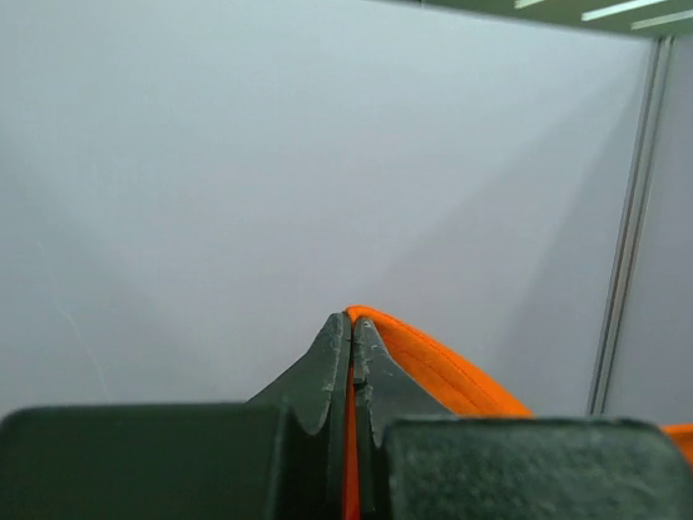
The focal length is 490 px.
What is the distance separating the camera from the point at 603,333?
3.432ft

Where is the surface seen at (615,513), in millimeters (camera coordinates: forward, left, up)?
(30, -17, -16)

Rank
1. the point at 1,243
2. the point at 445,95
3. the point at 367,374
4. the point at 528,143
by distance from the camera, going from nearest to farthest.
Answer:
the point at 367,374, the point at 1,243, the point at 445,95, the point at 528,143

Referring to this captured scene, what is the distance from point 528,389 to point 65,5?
101.3 centimetres

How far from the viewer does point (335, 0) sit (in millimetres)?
681

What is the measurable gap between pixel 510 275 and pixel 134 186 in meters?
0.663

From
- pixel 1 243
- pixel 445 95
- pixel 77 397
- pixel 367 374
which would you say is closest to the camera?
pixel 367 374

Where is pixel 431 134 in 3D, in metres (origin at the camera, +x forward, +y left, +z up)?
(0.788, -0.138, 0.202)

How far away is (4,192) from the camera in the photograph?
606mm

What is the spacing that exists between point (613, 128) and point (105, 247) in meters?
0.896

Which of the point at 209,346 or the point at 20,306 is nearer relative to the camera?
the point at 20,306

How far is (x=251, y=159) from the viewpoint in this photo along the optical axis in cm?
69.8

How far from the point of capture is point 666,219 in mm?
915

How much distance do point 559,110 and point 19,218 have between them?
0.852 meters

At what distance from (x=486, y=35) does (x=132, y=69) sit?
1.734 ft

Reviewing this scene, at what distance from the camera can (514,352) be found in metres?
0.977

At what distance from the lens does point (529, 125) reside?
847 millimetres

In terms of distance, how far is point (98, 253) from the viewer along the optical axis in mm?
659

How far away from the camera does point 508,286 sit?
3.038 ft

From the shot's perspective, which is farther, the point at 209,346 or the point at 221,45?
the point at 209,346

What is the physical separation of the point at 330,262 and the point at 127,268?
11.60 inches

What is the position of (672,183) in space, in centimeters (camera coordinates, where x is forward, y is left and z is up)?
(89.8, -61.5, 14.5)
